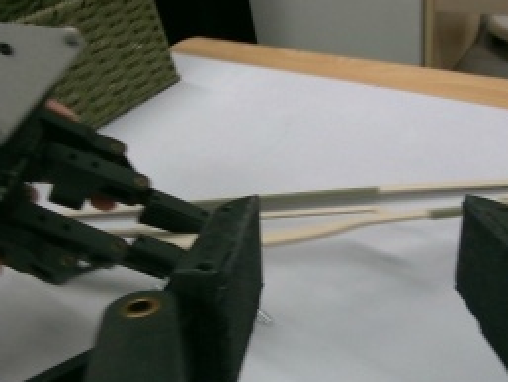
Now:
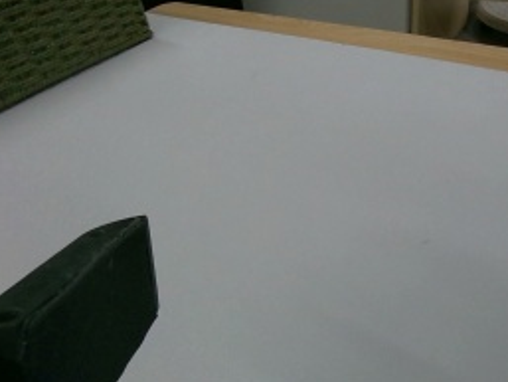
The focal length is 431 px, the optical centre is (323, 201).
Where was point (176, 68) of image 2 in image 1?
[208, 116]
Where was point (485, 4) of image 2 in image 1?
[498, 18]
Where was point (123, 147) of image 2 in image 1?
hidden
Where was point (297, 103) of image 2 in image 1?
[336, 157]
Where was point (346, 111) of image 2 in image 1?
[389, 166]
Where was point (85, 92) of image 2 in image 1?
hidden
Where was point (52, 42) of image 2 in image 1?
[84, 95]
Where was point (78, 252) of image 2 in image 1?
on the gripper
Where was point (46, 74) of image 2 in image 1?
hidden
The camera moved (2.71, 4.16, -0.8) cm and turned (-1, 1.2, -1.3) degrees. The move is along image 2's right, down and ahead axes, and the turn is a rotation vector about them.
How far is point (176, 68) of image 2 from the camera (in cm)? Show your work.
Match in image 1: (208, 116)
Lens distortion: small
Without the rotation = (208, 116) rotated by (1, -1.2, 1.3) degrees = (200, 105)
Disparity in y = 105 − 68 = 37 px
Pixels from centre = 105 − 201 = -96 px
Depth = (focal length × move down − pixels from centre × move ahead) / disparity = (431 × 4.16 − (-96) × (-0.8)) / 37 = (1792.96 − 76.8) / 37 = 1716.16 / 37 = 46.4 cm
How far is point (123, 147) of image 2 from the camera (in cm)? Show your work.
Match in image 1: hidden, so can't triangulate
Depth by eye ≈ 35.1 cm
